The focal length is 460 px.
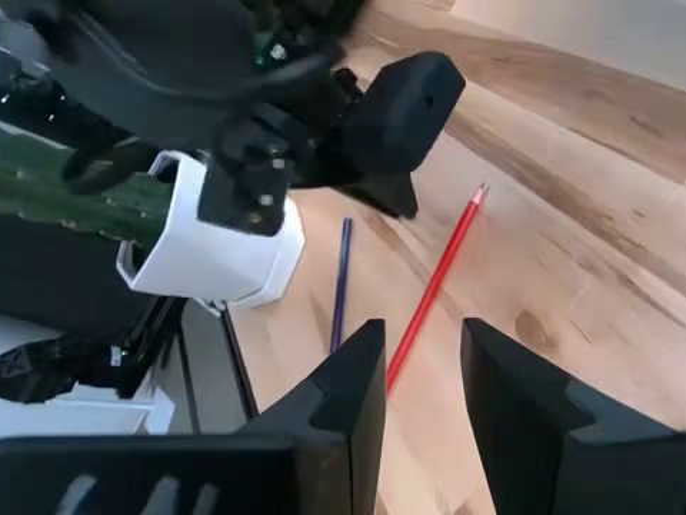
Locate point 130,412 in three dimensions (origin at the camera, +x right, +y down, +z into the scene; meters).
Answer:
(-1.294, 0.952, 2.956)

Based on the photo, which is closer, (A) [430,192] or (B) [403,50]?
(A) [430,192]

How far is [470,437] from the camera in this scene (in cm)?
27.4

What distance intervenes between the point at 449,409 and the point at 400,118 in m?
0.186

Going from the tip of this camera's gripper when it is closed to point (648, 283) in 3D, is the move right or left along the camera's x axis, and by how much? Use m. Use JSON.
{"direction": "right", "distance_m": 0.134}

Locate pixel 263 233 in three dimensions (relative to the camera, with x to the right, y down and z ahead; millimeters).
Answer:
(-42, -13, 254)

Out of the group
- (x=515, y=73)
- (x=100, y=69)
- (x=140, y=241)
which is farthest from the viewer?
(x=140, y=241)

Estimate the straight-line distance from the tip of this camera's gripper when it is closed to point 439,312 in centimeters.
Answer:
22.1

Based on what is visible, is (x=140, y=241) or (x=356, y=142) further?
(x=140, y=241)

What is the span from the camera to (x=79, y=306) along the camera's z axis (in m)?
2.768

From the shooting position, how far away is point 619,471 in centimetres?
4.5

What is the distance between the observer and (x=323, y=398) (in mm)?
68

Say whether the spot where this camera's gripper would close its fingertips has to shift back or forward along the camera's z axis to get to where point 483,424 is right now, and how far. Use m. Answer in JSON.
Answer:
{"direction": "back", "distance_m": 0.022}

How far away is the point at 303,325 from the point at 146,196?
18.4 centimetres

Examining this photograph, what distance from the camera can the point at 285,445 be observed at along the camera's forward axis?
1.39 inches

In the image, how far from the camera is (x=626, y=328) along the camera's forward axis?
0.731 feet

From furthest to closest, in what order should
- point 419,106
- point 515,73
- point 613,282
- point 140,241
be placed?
point 140,241 → point 515,73 → point 613,282 → point 419,106

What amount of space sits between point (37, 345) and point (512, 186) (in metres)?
0.707

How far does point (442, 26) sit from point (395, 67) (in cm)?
23.9

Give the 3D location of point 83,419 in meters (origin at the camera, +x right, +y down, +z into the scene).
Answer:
(-1.489, 0.937, 2.800)

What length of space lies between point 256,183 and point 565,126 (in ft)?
0.651

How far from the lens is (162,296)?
0.738 metres

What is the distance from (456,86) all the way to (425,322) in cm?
17.3

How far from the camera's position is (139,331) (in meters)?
0.763

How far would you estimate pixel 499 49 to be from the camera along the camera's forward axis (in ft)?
1.167

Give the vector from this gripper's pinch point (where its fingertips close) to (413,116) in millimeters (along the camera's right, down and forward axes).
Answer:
(12, -83, 103)
